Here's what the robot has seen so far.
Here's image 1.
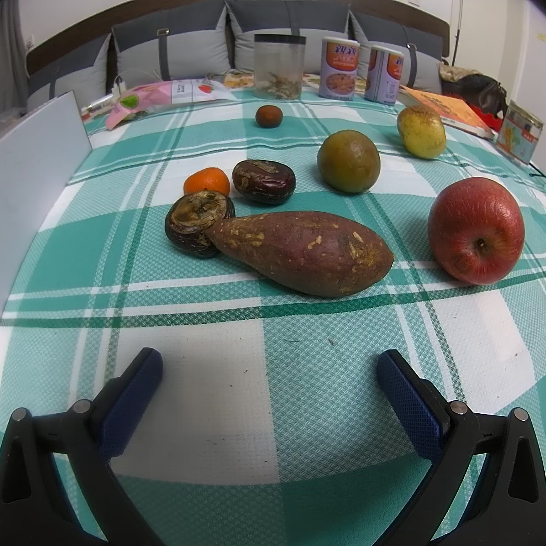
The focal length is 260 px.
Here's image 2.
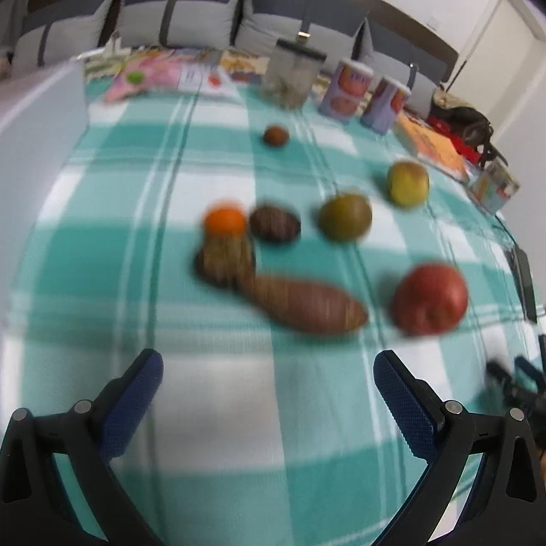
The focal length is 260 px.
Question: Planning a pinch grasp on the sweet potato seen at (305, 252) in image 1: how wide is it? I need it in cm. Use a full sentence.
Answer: The sweet potato seen at (305, 252) in image 1 is approximately 3.6 cm in width.

